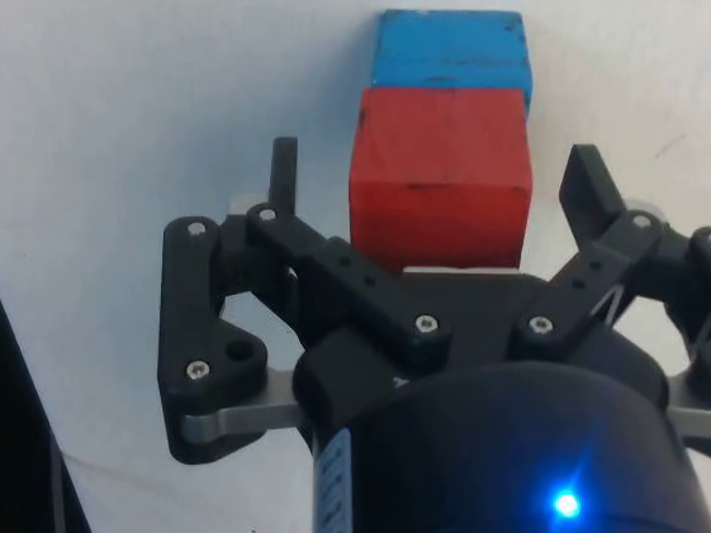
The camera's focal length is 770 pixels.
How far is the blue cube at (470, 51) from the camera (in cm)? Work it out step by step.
Real size ~ 4.9 cm
Opposite edges: (378, 39), (529, 60)
Size in pixels = sqrt((529 - 378)**2 + (60 - 39)**2) = 152 px
Distance = focal length * real size / size in pixels = 770 * 4.9 / 152 = 24.8 cm
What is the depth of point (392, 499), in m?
0.11
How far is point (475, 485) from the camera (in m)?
0.10
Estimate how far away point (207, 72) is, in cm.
29.8
